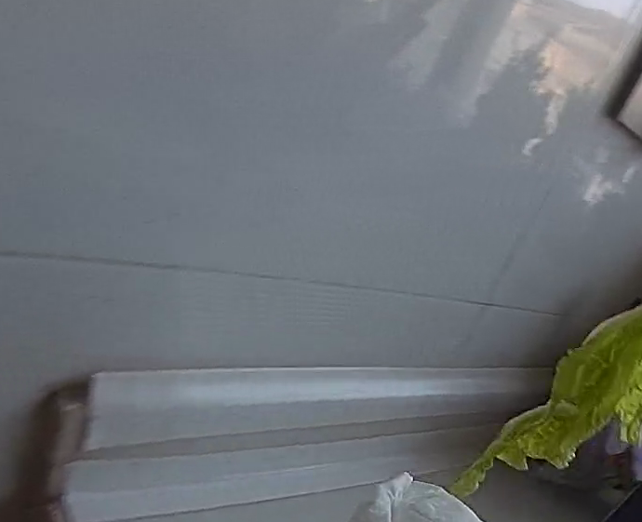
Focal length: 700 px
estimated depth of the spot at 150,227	25.1 centimetres.
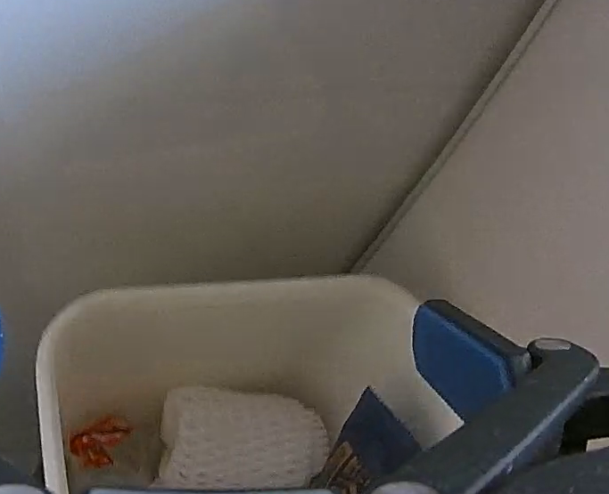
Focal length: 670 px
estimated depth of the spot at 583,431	8.7 centimetres.
